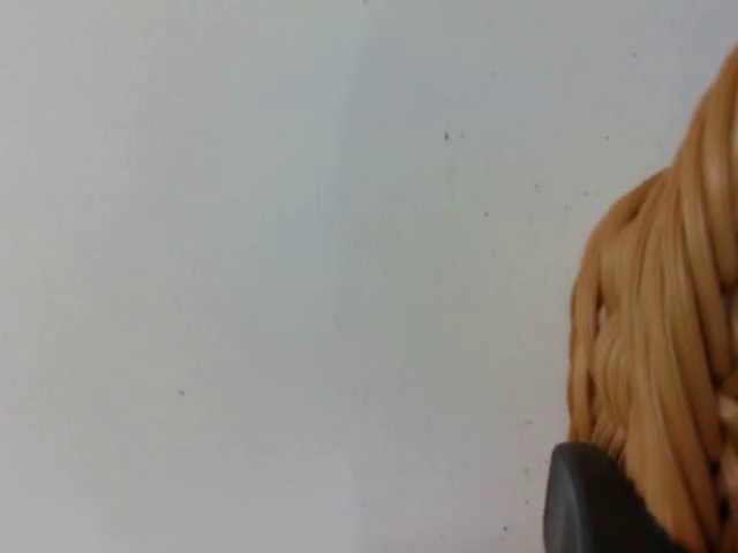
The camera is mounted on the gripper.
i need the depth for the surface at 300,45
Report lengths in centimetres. 13.6 centimetres.
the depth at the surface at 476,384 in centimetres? About 15.1 centimetres from the camera.
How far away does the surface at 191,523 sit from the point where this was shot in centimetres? Looks like 14.1 centimetres.
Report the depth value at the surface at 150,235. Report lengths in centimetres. 13.3 centimetres, roughly.
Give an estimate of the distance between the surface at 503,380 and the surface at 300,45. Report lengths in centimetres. Close to 8.0 centimetres.
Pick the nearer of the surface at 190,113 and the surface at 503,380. Pretty sure it's the surface at 190,113.
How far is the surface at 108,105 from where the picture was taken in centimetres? Around 12.9 centimetres.
